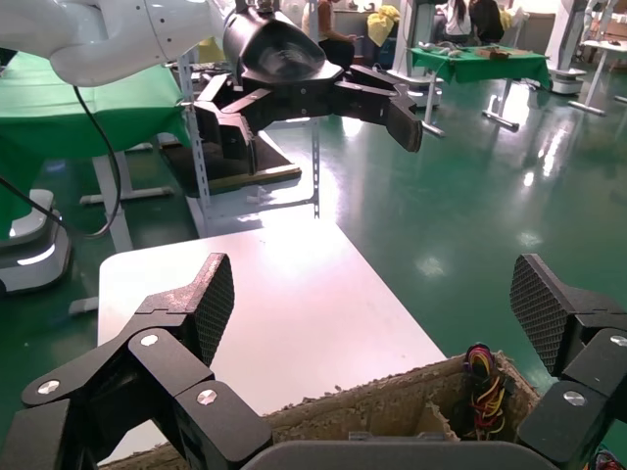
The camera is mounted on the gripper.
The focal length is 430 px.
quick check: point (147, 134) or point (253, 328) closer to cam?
The nearer one is point (253, 328).

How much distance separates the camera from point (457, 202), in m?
That's 2.74 m.

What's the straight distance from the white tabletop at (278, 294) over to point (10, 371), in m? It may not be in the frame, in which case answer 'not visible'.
~1.25 m

